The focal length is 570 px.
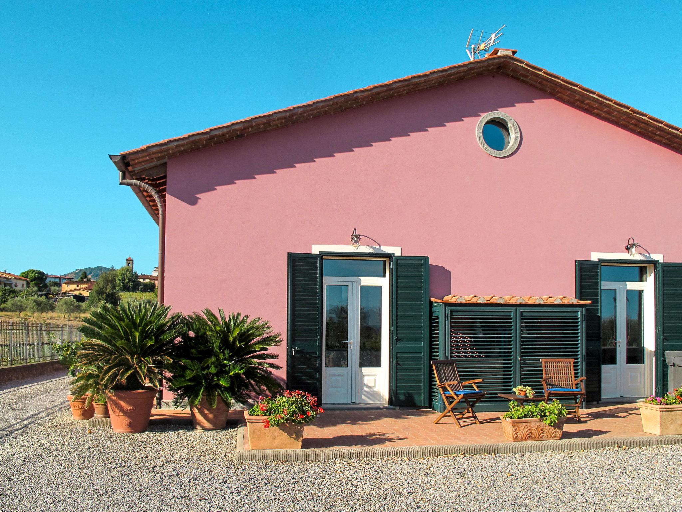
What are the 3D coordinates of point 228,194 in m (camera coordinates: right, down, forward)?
(-1.71, -0.94, 8.64)

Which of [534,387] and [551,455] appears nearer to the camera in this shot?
[551,455]

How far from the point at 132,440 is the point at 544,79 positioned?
8.40 m

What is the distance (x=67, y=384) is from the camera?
13727mm

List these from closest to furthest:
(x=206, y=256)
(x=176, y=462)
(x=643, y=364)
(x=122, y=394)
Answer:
(x=176, y=462)
(x=122, y=394)
(x=206, y=256)
(x=643, y=364)

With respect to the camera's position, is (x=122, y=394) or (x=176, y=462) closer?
(x=176, y=462)

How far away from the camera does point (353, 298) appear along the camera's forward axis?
898 cm

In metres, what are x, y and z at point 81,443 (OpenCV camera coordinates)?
(-3.14, 2.26, 6.87)

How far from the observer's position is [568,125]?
9938 mm

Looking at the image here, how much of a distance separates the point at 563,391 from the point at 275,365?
413 cm

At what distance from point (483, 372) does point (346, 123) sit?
4.41m

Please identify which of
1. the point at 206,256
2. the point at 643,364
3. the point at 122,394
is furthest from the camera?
the point at 643,364

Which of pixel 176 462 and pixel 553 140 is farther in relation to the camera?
pixel 553 140

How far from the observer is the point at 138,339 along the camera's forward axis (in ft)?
23.5

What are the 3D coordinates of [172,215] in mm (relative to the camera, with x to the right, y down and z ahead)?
(-2510, -607, 8453)

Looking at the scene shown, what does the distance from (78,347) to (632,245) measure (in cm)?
908

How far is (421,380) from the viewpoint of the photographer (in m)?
8.77

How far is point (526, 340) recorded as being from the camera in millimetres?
8750

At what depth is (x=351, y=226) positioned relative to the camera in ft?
29.4

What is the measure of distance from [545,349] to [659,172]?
4153 millimetres

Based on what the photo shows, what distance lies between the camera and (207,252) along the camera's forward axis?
8.51m

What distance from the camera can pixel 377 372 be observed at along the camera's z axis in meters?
8.98

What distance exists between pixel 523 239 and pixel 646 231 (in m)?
2.38
